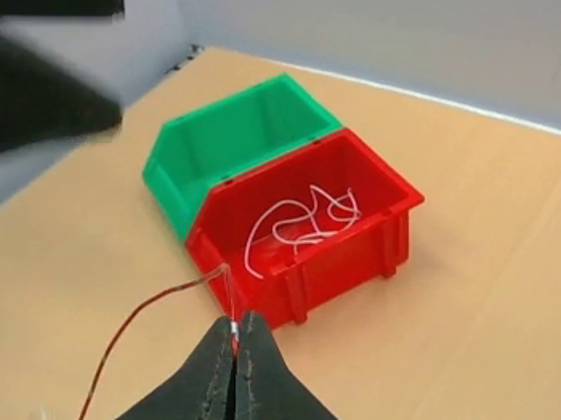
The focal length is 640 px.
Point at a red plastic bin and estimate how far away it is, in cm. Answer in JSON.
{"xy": [308, 278], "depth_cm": 50.4}
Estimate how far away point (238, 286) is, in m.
0.51
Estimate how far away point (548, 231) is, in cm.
56.2
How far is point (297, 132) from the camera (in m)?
0.67
